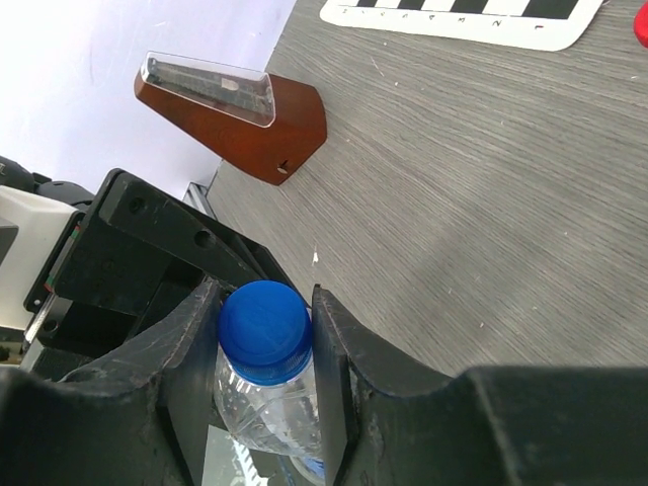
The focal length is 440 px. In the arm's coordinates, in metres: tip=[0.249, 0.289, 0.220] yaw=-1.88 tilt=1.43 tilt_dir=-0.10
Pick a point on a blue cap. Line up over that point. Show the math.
Blue cap: pixel (263, 319)
Where the gripper would land: (551, 359)
Offset right in the image ≈ 0.014 m, ignoring height (the point only appears left of the landing spot because of the viewpoint)
Offset up in the image ≈ -0.014 m, ignoring height (the point only appears above the landing spot because of the viewpoint)
Image right, in the arm's axes = (cos(yaw), sin(yaw)) = (cos(-1.88), sin(-1.88)) = (-0.304, -0.953)
Image up, in the arm's axes = (-sin(yaw), cos(yaw)) = (0.953, -0.304)
Move = offset right * image right + offset up * image up = 0.014 * (-0.304, -0.953) + (-0.014) * (0.953, -0.304) = (-0.018, -0.009) m
Goal = tip + move = (0.249, 0.289) + (-0.018, -0.009) = (0.231, 0.280) m
Length of the move = sqrt((-0.018)^2 + (-0.009)^2) = 0.02012 m
Lined up before the move (within 0.02 m)? 0.02012 >= 0.02, so no
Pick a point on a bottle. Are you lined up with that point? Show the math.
Bottle: pixel (263, 374)
Where the gripper would land: (551, 359)
Offset right in the image ≈ 0.011 m, ignoring height (the point only appears left of the landing spot because of the viewpoint)
Offset up in the image ≈ -0.029 m
Image right, in the arm's axes = (cos(yaw), sin(yaw)) = (cos(-1.88), sin(-1.88)) = (-0.304, -0.953)
Image up, in the arm's axes = (-sin(yaw), cos(yaw)) = (0.953, -0.304)
Move = offset right * image right + offset up * image up = 0.011 * (-0.304, -0.953) + (-0.029) * (0.953, -0.304) = (-0.031, -0.002) m
Goal = tip + move = (0.249, 0.289) + (-0.031, -0.002) = (0.218, 0.287) m
Length of the move = sqrt((-0.031)^2 + (-0.002)^2) = 0.031 m
Lined up (within 0.02 m)? 0.031 >= 0.02, so no
